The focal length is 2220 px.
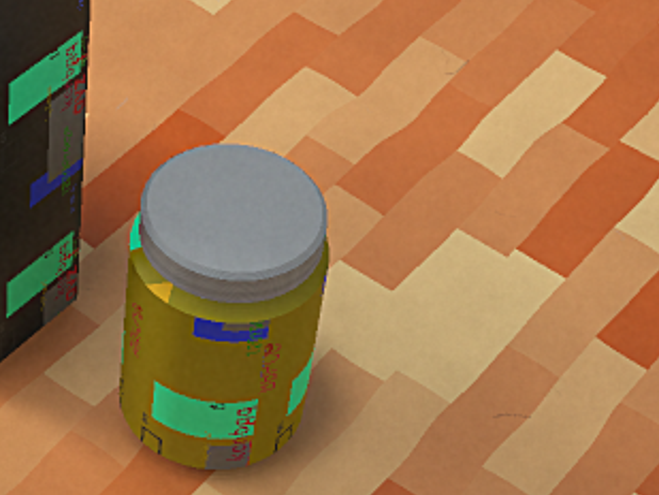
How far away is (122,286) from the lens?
85.0 centimetres

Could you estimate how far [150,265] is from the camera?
0.74m

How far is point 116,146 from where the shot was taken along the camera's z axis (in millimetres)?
901

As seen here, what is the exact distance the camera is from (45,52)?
28.62 inches
